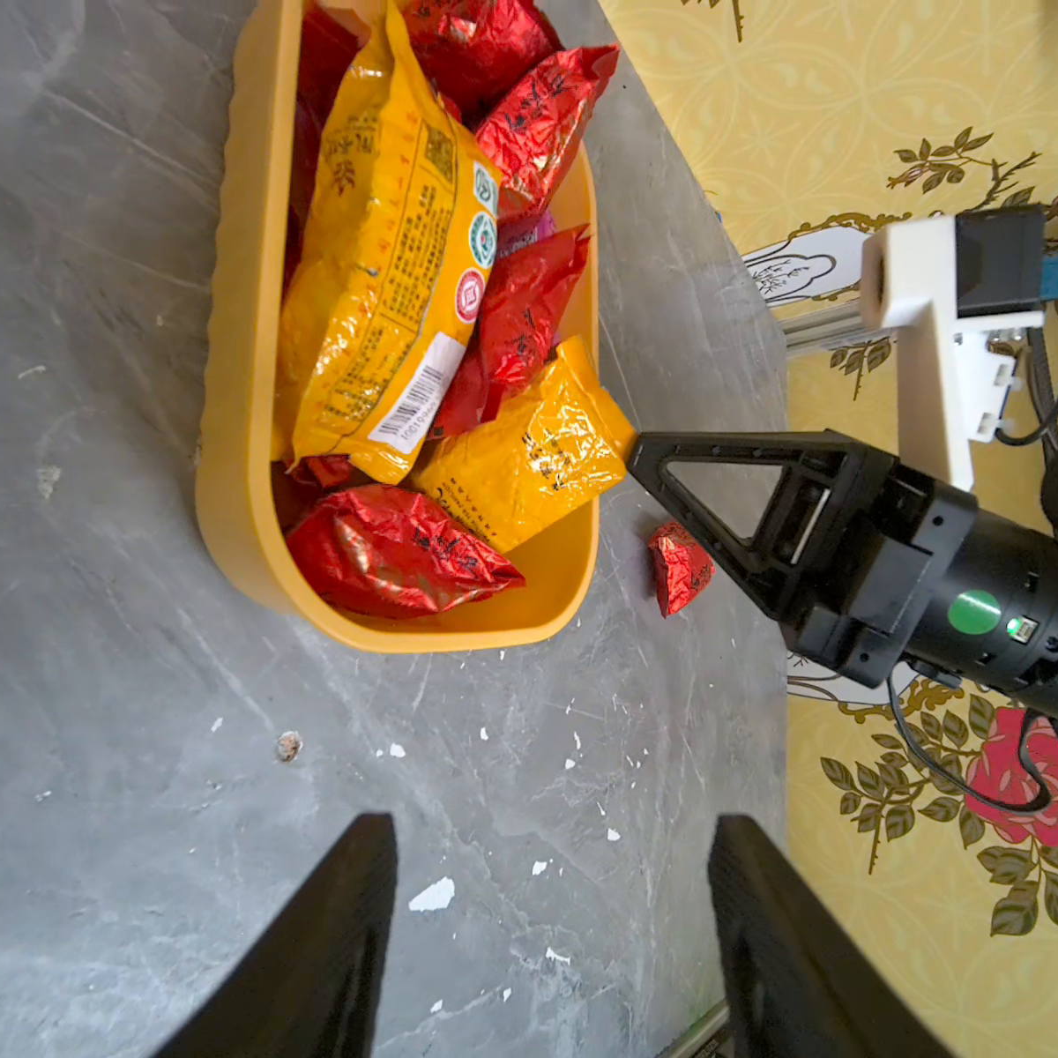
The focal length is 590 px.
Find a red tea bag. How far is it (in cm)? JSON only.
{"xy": [531, 284], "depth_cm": 21.5}
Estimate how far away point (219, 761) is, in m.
0.20
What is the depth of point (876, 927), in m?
0.67
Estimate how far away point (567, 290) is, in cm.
22.2
